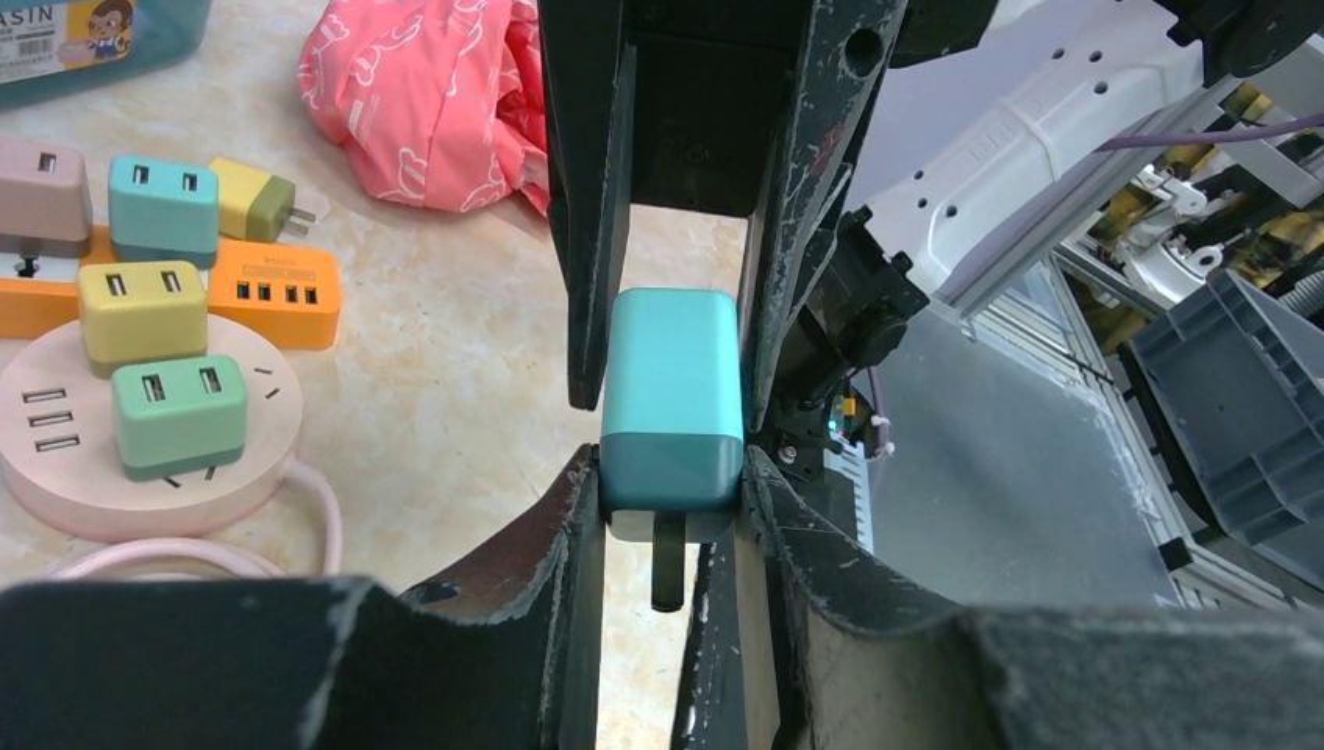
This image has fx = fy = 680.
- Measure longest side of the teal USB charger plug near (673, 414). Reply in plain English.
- Best guess, 0.062 metres.
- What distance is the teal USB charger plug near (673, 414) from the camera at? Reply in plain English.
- I'd estimate 0.124 metres.
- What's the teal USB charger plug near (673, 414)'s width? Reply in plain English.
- About 0.026 metres.
